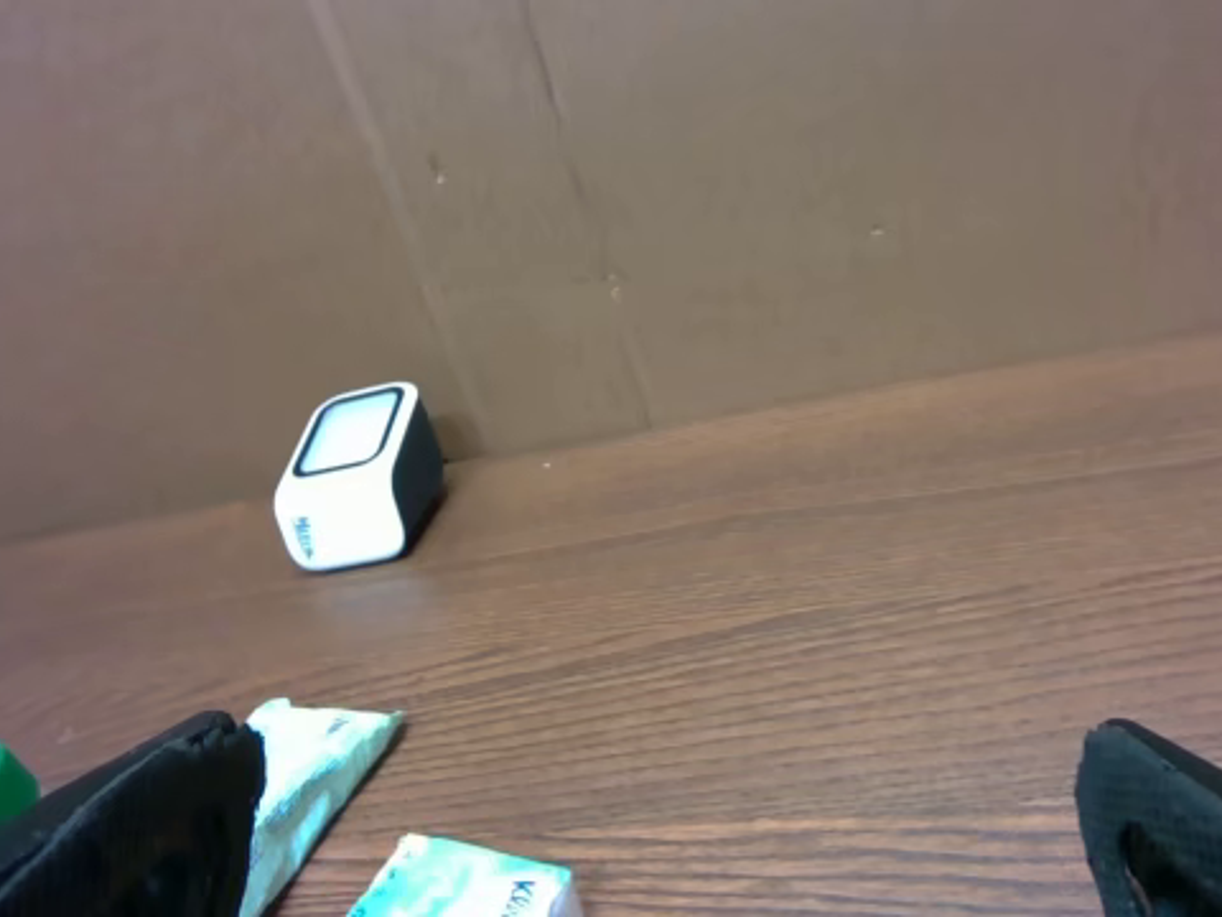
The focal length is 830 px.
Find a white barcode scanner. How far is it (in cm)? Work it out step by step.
Position in the image: (362, 482)
Edges: (277, 497), (440, 459)
Span in the image = √((440 − 277)² + (497 − 459)²) = 167 px
Real span ≈ 11.8 cm
Depth = focal length × real span / span in the image = 830 × 11.8 / 167 = 58.6 cm
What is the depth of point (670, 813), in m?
0.32
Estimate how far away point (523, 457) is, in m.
0.67
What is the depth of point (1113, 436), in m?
0.47
